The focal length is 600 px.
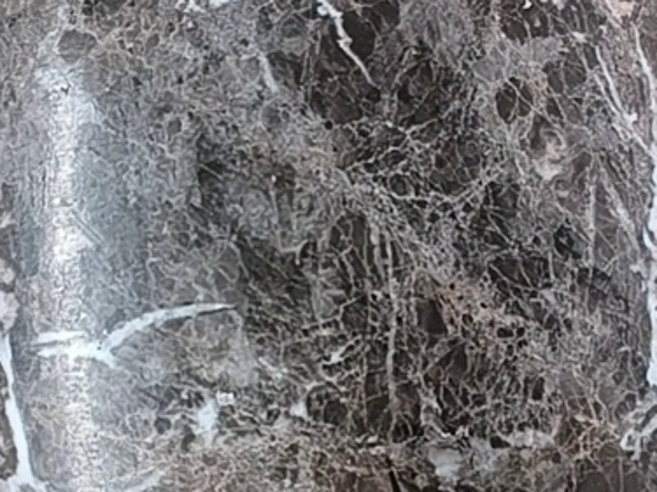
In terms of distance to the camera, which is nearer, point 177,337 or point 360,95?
point 177,337

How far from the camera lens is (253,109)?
0.699ft

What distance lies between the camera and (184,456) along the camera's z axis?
0.607 feet

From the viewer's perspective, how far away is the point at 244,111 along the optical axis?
213 millimetres

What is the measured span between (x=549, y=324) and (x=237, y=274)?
108mm

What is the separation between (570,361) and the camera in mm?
193

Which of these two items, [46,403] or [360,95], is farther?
[360,95]

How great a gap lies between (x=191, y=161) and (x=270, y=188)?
3.0 centimetres

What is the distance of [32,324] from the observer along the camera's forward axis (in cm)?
19.4

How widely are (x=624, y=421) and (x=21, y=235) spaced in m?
0.228

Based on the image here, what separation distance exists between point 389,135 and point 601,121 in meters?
0.085

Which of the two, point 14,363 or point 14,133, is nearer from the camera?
point 14,363

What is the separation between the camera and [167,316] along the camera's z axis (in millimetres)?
196

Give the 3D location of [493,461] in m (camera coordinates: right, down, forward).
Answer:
(0.055, 0.071, 0.186)

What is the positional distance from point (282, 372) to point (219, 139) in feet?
0.279

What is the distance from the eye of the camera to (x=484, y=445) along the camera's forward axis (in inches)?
7.36

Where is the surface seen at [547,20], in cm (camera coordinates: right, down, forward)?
(9.1, -9.2, 22.4)

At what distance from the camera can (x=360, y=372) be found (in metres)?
0.192

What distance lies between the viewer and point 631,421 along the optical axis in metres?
0.188

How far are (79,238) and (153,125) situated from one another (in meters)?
0.050

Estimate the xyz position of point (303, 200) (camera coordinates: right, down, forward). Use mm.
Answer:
(-8, -16, 205)
